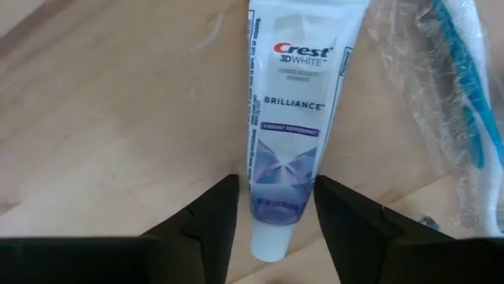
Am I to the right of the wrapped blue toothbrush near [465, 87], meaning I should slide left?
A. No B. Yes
A.
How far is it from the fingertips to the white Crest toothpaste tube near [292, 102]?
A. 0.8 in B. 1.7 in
B.
